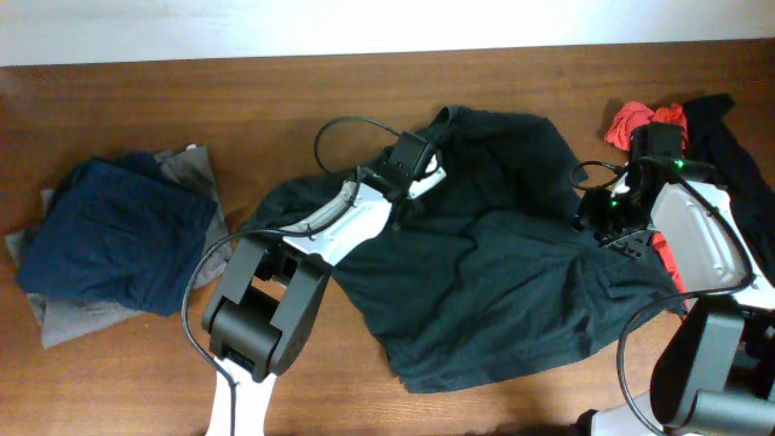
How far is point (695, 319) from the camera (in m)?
0.458
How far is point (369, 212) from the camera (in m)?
0.638
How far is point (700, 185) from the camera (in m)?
0.589
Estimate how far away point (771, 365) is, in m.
0.474
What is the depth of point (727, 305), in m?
0.448
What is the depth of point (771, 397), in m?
0.448
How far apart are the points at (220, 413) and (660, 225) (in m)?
0.524
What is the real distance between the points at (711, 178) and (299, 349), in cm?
47.7
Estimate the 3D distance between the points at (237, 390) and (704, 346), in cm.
43.7
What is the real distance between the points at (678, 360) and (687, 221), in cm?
15.1
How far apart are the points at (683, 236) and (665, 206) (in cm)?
5.0
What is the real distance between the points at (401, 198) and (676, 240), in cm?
31.6
